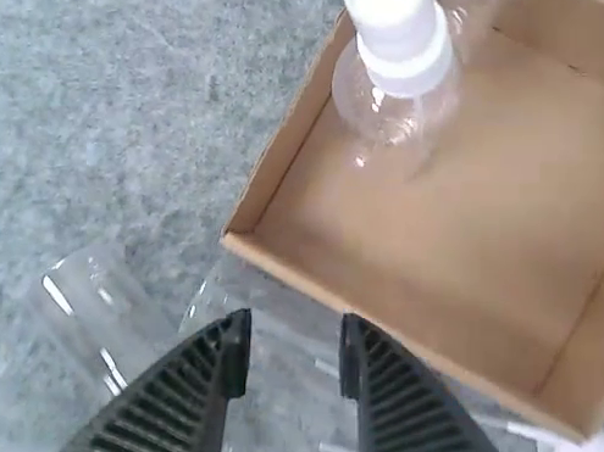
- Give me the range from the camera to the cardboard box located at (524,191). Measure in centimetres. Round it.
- 26 cm
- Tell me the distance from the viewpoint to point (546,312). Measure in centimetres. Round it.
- 26 cm
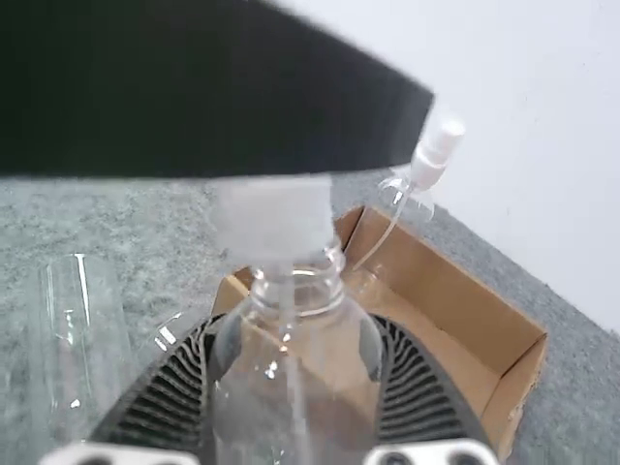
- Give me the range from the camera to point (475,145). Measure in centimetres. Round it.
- 46 cm
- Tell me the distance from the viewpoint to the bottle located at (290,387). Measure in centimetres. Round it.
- 10 cm
